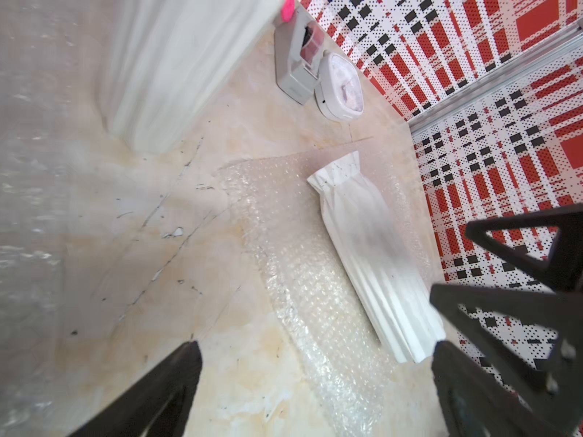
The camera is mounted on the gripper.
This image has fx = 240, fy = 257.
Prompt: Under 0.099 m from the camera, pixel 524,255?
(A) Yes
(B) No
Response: B

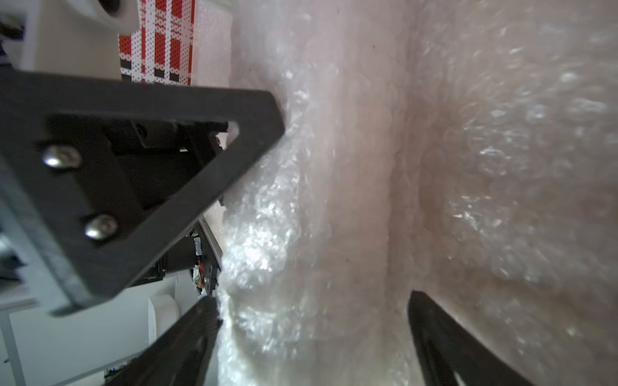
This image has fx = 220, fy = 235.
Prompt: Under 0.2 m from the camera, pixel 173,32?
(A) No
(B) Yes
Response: A

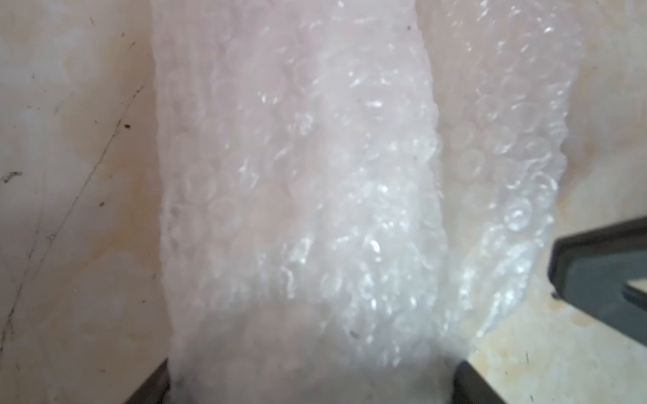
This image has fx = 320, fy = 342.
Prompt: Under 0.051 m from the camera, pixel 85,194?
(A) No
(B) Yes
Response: A

